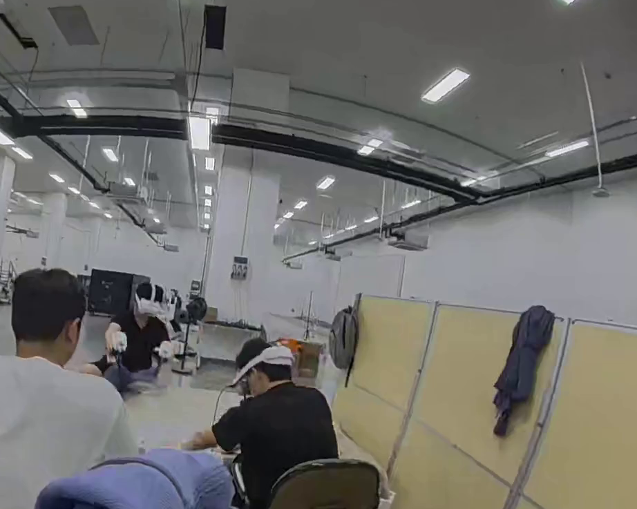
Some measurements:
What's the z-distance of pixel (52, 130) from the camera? 5.13 meters
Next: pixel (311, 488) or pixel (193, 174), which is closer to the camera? Pixel (311, 488)
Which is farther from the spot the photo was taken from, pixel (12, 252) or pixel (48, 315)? Pixel (12, 252)
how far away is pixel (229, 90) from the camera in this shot 6.96 meters
